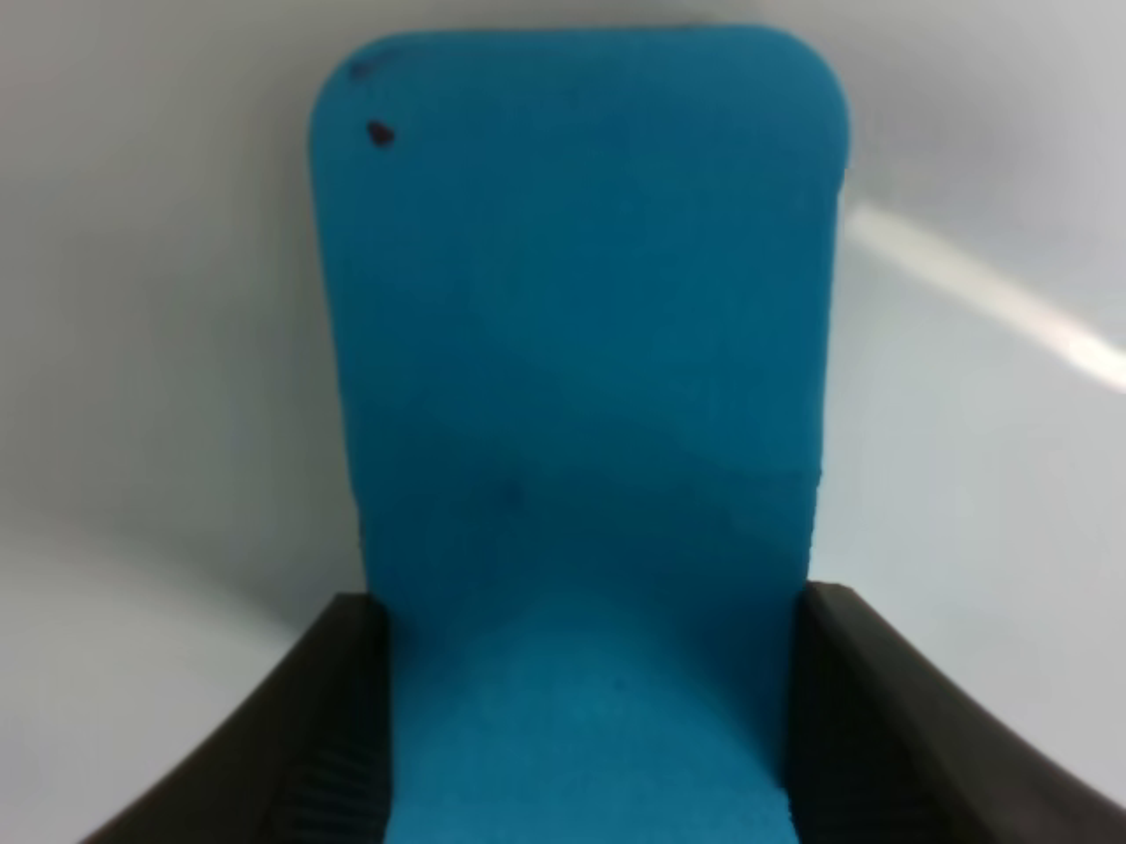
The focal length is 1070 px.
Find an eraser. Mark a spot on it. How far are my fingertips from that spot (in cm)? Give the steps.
Where the fingertips would meet: pixel (588, 690), depth ≈ 12.0 cm
Eraser: pixel (581, 352), depth ≈ 10.8 cm
Forward = object depth - fingertip depth = 10.8 - 12.0 = -1.2 cm
Right of the fingertips ≈ -0.1 cm
Down from the fingertips ≈ -3.7 cm
Total distance = √(forward² + right² + down²) = √((-1.2)² + (-0.1)² + (-3.7)²) = 3.9 cm
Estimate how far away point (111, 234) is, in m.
0.114
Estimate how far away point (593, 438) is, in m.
0.111
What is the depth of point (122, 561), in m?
0.126
